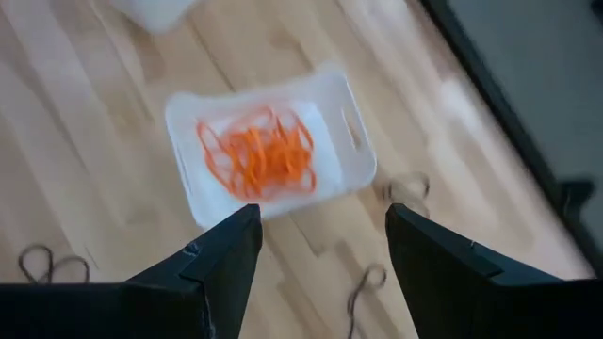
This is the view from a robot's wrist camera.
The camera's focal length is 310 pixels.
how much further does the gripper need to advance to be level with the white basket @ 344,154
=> 28.1 centimetres
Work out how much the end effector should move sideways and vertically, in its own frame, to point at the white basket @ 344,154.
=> 4.6 centimetres to the right, then 6.7 centimetres down
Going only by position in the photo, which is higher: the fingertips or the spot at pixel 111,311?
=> the fingertips
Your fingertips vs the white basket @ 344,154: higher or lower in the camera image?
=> lower
